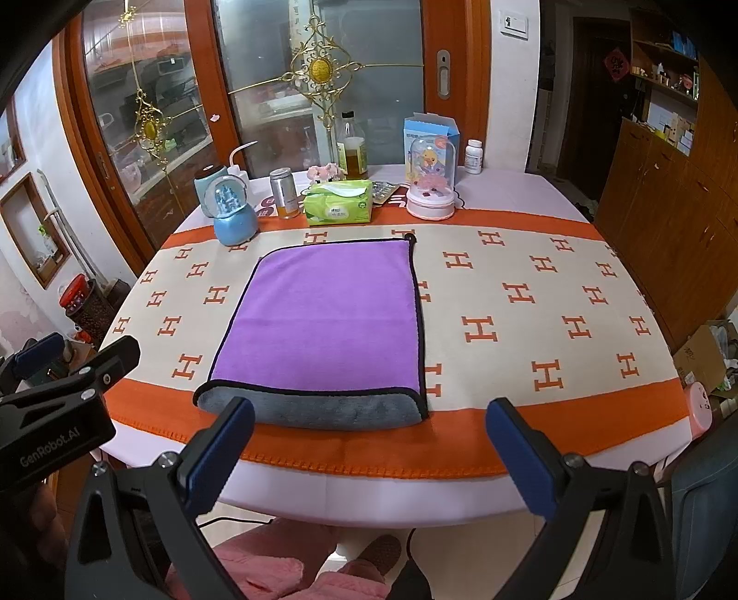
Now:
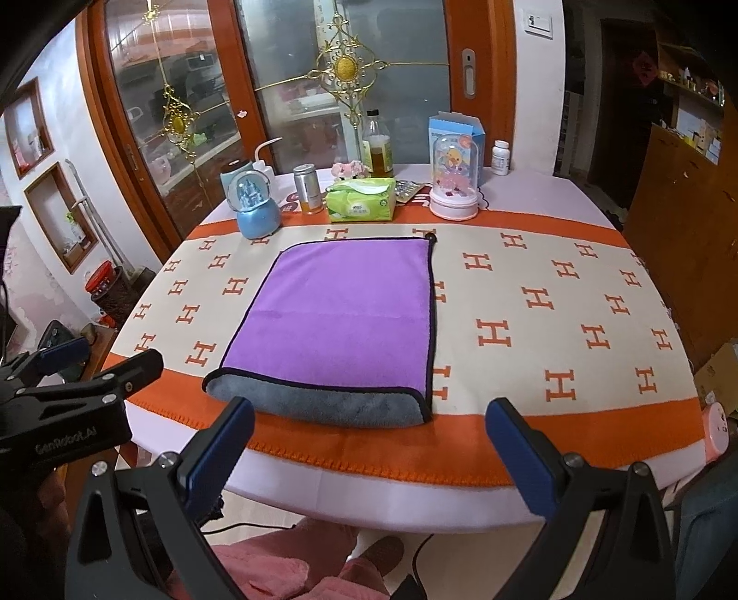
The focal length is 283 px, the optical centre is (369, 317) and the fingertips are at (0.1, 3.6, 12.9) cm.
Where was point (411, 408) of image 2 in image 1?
[409, 407]
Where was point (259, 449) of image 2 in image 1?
[259, 460]
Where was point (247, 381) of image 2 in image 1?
[240, 392]
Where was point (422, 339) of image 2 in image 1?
[413, 340]
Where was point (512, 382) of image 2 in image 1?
[502, 375]
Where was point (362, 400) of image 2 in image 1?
[360, 403]
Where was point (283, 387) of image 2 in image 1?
[278, 396]
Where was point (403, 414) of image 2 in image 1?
[401, 414]
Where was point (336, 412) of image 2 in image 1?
[335, 418]
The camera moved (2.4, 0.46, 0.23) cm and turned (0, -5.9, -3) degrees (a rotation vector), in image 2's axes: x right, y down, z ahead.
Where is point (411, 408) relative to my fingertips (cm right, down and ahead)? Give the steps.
In image 1: (409, 407)
Lens distortion: small
Corrected for the turn = (409, 407) rotated by (0, 5.9, 3) degrees = (434, 412)
Disparity in x = 434 − 411 = 23 px
Pixels from centre = 434 − 369 = 65 px
Depth = (focal length × move right − pixels from centre × move ahead) / disparity = (283 × 2.4 − 65 × 0.23) / 23 = (679.2 − 14.95) / 23 = 664.25 / 23 = 28.9 cm
Right of the camera ≈ 4.4 cm
Down from the camera ≈ 9.7 cm
From the fingertips = (right, down, depth) − fingertips = (4.4, 9.7, 28.9) − (0.1, 3.6, 12.9) = (4.3, 6.1, 16.0) cm
Would closing now pinch that exact spot? no
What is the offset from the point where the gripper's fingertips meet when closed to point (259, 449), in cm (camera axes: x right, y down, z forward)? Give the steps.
In image 1: (259, 460)
Lens distortion: too large to triangulate
Estimated depth ≈ 29.2 cm
Right of the camera ≈ -13.1 cm
Down from the camera ≈ 15.7 cm
From the fingertips = (right, down, depth) − fingertips = (-13.1, 15.7, 29.2) − (0.1, 3.6, 12.9) = (-13.2, 12.1, 16.3) cm
Would closing now pinch that exact spot? no
